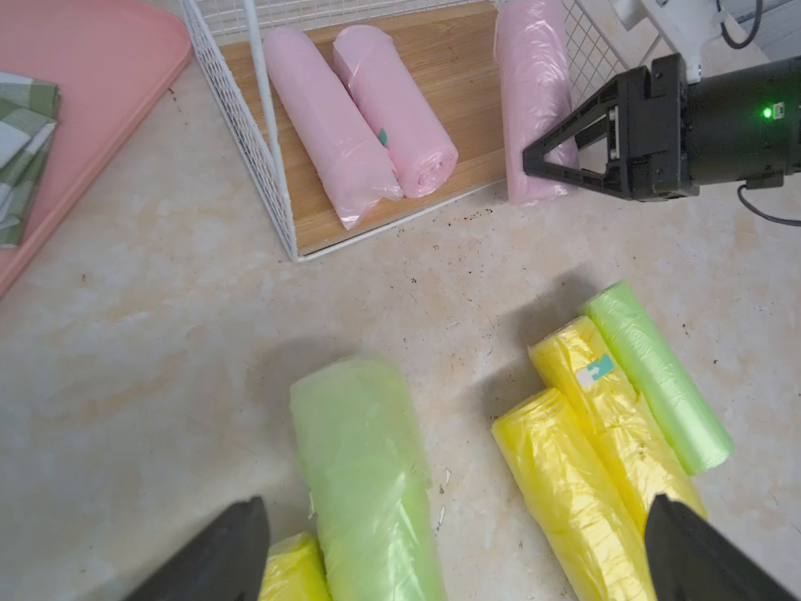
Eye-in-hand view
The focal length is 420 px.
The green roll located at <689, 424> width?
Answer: It's about 3.4 cm across.
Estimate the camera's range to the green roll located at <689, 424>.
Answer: About 27.2 cm.
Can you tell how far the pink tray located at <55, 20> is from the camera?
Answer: It's roughly 31.6 cm from the lens.
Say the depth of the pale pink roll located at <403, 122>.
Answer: The pale pink roll located at <403, 122> sits about 29.4 cm away.
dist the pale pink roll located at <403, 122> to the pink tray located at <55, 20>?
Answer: Estimated: 27.7 cm.
